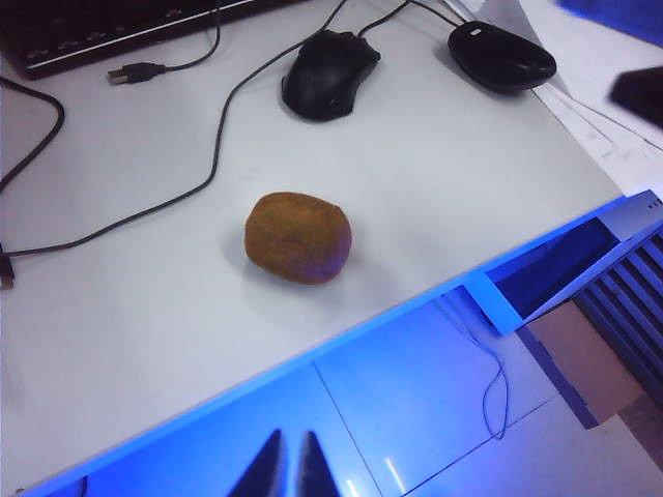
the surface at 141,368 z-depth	0.275 metres
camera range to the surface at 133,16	0.394 metres
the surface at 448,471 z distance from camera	0.994 metres
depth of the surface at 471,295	1.197 metres
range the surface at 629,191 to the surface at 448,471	0.768 metres
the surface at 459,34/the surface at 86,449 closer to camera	The surface at 86,449
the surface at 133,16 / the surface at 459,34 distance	0.300 metres
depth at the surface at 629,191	0.431 metres
